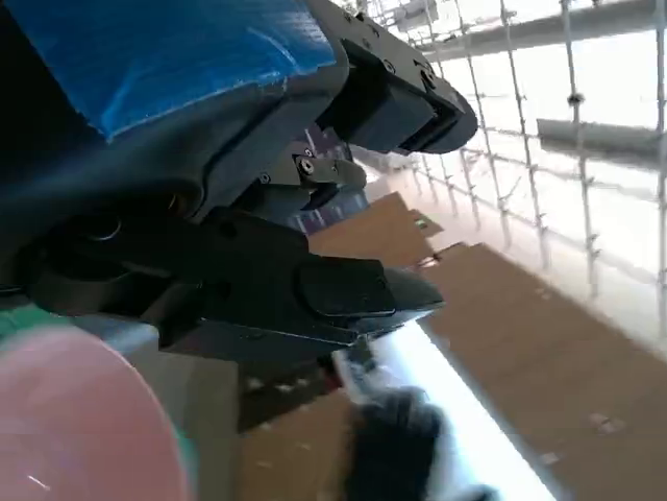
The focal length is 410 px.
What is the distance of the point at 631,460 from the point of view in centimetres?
174.7

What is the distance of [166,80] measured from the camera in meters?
0.052

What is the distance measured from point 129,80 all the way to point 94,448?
0.327 meters

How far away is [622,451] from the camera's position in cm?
179.1

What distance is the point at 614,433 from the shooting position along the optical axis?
6.139ft

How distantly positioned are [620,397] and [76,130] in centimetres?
255.6

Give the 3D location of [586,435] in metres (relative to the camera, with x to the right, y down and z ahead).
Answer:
(1.199, 0.861, 1.909)

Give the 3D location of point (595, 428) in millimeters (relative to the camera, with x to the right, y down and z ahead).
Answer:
(1252, 832, 1922)

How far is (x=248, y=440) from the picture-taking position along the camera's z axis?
8.712 ft

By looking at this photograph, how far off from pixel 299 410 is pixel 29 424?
2.668 meters

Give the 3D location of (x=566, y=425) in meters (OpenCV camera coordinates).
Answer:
(1.151, 0.845, 1.989)

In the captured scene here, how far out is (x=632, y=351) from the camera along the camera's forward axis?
2.219 meters

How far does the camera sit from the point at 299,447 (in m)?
2.466

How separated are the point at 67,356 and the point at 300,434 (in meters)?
2.535

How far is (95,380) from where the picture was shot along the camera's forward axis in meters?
0.285

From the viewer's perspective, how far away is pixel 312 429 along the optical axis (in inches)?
100.67
